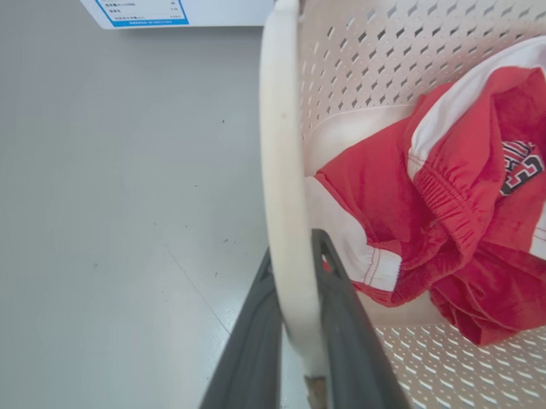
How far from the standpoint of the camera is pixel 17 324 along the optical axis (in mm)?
249

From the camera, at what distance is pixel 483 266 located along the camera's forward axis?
0.474 ft

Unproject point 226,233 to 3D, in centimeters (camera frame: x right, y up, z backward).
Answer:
(-4.1, -2.7, -25.6)

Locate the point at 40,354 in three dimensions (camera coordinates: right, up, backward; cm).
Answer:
(-19.8, -12.8, -24.5)

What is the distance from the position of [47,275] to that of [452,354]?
1.067 feet

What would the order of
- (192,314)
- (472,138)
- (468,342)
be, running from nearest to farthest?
1. (472,138)
2. (468,342)
3. (192,314)

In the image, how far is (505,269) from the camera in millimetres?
143

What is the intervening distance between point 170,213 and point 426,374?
0.762 feet

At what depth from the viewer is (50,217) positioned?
0.860 feet

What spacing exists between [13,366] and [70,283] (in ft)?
0.279

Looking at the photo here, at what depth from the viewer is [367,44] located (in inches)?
6.66

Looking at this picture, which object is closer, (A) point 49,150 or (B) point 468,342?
(B) point 468,342

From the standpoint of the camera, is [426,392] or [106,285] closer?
[426,392]

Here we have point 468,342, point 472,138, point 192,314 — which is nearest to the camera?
point 472,138

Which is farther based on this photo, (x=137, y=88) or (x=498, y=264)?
(x=137, y=88)

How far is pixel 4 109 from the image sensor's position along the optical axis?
0.912ft

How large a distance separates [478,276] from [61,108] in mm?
362

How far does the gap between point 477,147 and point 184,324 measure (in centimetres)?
25.2

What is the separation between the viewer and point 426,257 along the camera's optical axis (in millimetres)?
146

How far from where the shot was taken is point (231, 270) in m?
0.252

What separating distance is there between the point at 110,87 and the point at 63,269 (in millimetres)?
170

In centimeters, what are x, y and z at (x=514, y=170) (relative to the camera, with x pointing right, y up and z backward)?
(14.0, 2.1, -14.5)

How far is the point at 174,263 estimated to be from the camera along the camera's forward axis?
0.835 feet
